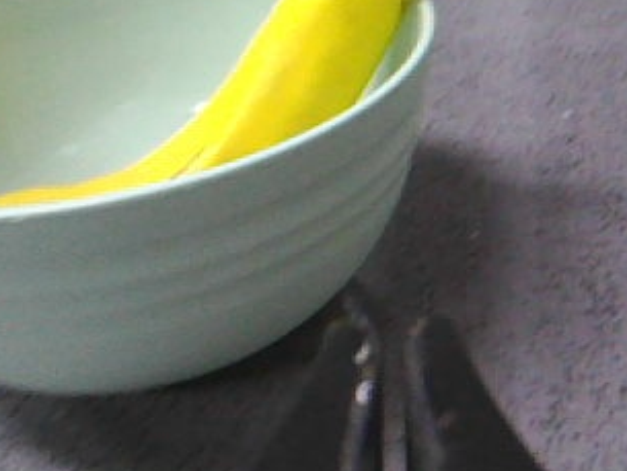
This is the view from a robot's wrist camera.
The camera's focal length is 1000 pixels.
Find the depth of point x=334, y=467. Measure in millimeters. No need to be exact. Reply in plain English.
About 84 millimeters.

Find the depth of point x=325, y=19. Measure in millimeters. No need to be exact. Reply in plain English.
About 308 millimeters.

Find the depth of point x=103, y=103. Measure in millimeters. No need to be exact. Reply in plain English.
About 401 millimeters.

Find the depth of point x=206, y=112. Measure in millimeters. No need to be exact. Reply in plain English.
About 339 millimeters.

Find the depth of point x=231, y=116. Measure in millimeters. No need to be exact. Reply in plain English.
About 325 millimeters.

Find the depth of point x=420, y=369. Measure in millimeters. No need to be exact. Reply in plain English.
About 99 millimeters.

Is point x=202, y=52 more than 590 millimeters from where the picture was taken?
no

Measure how far point x=231, y=116 and point x=103, y=103 are from each other. Measure in millimeters. No need to be exact. Reply in plain English.
My estimate is 95 millimeters.

